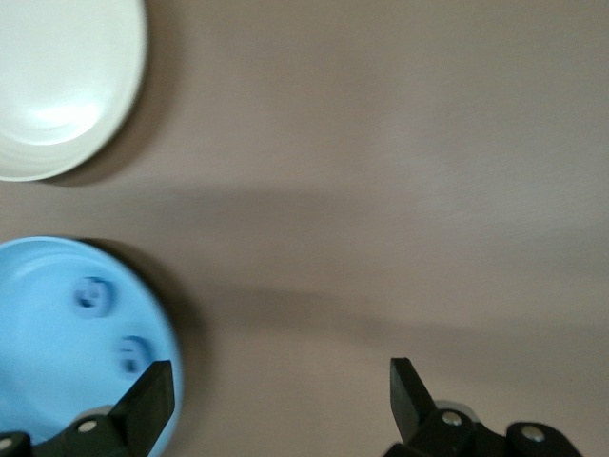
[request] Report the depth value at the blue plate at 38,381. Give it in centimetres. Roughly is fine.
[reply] about 30 centimeters
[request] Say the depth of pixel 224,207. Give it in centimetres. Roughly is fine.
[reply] about 26 centimeters
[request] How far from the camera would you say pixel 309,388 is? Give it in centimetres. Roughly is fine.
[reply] about 27 centimeters
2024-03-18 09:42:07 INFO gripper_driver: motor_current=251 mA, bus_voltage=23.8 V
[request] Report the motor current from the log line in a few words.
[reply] 251 mA
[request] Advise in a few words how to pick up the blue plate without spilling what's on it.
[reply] Grip the rim and keep it level.
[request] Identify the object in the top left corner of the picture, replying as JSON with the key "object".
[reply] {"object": "white plate"}
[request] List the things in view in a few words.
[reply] white plate, blue plate, two small blue pieces, black gripper fingers
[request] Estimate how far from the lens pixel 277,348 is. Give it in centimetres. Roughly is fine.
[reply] about 27 centimeters
